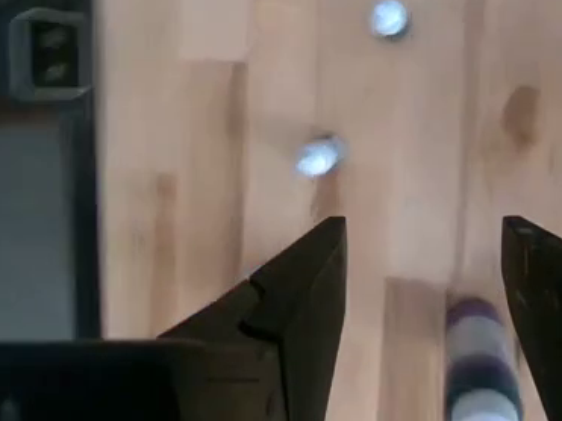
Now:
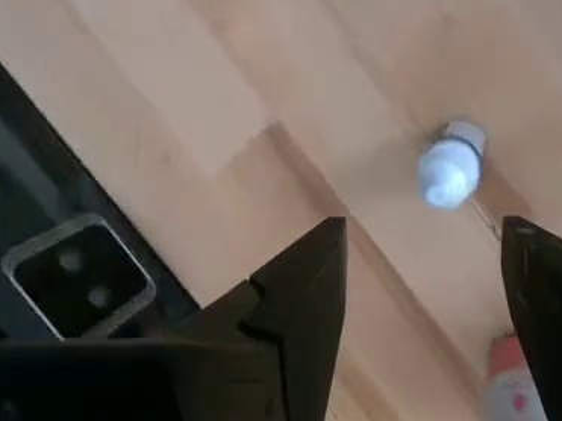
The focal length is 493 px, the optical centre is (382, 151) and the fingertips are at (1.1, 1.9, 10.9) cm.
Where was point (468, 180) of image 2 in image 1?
[325, 167]
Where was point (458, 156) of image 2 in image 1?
[327, 154]
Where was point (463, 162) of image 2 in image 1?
[328, 158]
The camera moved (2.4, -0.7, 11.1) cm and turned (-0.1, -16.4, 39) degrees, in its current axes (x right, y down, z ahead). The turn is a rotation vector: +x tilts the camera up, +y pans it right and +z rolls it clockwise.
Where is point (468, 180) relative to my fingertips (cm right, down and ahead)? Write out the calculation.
Same point in image 1: (325, 167)
Lens distortion: small
Without the rotation = (325, 167) rotated by (0.1, 16.4, -39) degrees = (479, 152)
Disparity in y = 152 − 180 = -28 px
Pixels from centre = 152 − 151 = 1 px
Depth = (focal length × move down − pixels from centre × move ahead) / disparity = (493 × (-0.7) − 1 × 11.1) / (-28) = (-345.1 − 11.1) / (-28) = -356.2 / (-28) = 12.7 cm
Right of the camera = (x − centre x) × depth / focal length = (468 − 382) × 12.7 / 493 = 2.2 cm
Down from the camera = (y − centre y) × depth / focal length = (180 − 151) × 12.7 / 493 = 0.7 cm
Offset = (right, down, depth) − fingertips = (2.2, 0.7, 12.7) − (1.1, 1.9, 10.9) = (1.1, -1.2, 1.8) cm
If I closed now, would that point be between the fingertips? no
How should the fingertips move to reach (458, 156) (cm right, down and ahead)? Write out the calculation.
Same point in image 1: (327, 154)
Lens distortion: small, but the shift is too small to rely on once the turn is undone
Depth ≈ 13.6 cm
Right of the camera = (x − centre x) × depth / focal length = (458 − 382) × 13.6 / 493 = 2.1 cm
Down from the camera = (y − centre y) × depth / focal length = (156 − 151) × 13.6 / 493 = 0.1 cm
Offset = (right, down, depth) − fingertips = (2.1, 0.1, 13.6) − (1.1, 1.9, 10.9) = (1.0, -1.8, 2.7) cm
If I closed now, would that point be between the fingertips? no
